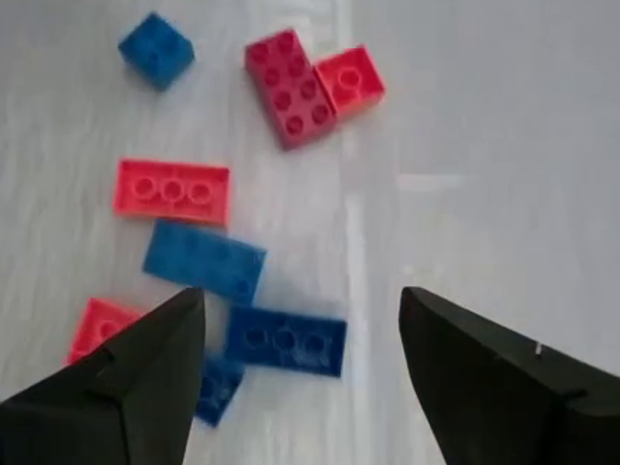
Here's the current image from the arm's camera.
**Determine the distance from the point at [352, 179] to the point at [512, 230]. Use inches. Roughly is fine. Number only.**
4

**Determine the distance from the point at [366, 159] to the point at [20, 312]. Use inches. Roughly is fine. Number only.**
9

**Determine the distance from the point at [266, 189] to the point at [385, 50]. Use inches. Roughly is fine. Number only.**
5

**How far back from the lens is the point at [512, 230] in inches? Roughly is fine. Number only.**
12

**I want to know how far the point at [20, 312] is from the camera. Use inches. Roughly is fine. Number only.**
10

**Please report the distance between the lens and the point at [385, 50]. Use inches. Roughly is fine. Number only.**
12

**Looking at this photo, what's the depth of the point at [352, 179] in inches? Roughly is fine. Number only.**
11

